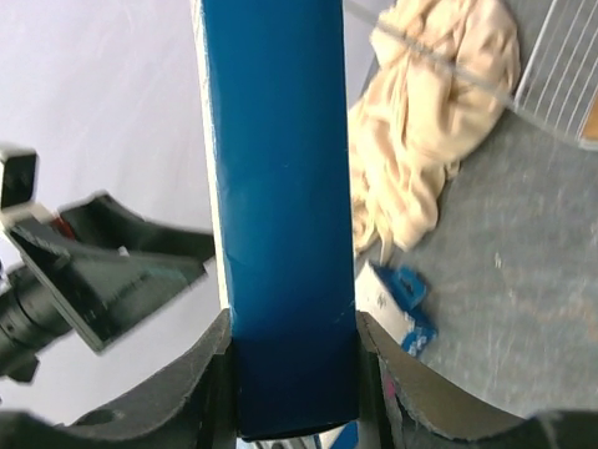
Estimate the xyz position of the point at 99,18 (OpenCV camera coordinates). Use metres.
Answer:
(-0.266, -0.274, 0.664)

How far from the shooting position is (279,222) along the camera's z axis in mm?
115

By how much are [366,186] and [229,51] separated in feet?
1.566

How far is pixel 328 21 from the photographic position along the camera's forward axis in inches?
4.34

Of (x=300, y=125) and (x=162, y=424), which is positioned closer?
(x=162, y=424)

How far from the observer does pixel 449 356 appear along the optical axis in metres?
0.444

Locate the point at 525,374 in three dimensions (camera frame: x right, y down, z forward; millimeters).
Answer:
(177, 117, 370)

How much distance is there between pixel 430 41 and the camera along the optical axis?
55.6cm

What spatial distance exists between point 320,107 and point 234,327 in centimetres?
5.6

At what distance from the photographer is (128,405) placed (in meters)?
0.078

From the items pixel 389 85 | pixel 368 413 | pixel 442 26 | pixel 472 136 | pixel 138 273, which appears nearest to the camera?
pixel 368 413

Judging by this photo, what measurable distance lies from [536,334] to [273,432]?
31.9 centimetres

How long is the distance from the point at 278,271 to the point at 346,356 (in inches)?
1.09

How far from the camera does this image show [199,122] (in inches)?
29.21

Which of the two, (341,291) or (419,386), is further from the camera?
(341,291)

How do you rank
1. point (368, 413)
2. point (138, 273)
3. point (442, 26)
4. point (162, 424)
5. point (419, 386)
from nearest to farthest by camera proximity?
point (162, 424) → point (419, 386) → point (368, 413) → point (138, 273) → point (442, 26)

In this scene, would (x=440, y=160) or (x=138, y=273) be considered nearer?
(x=138, y=273)

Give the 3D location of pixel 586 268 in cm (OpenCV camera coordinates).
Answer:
(21.1, 3.2, 35.1)

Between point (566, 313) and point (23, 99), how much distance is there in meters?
0.677

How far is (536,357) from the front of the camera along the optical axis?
36.6 centimetres

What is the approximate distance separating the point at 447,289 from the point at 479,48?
0.766ft

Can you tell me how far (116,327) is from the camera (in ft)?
1.057

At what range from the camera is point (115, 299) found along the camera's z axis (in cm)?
32.0
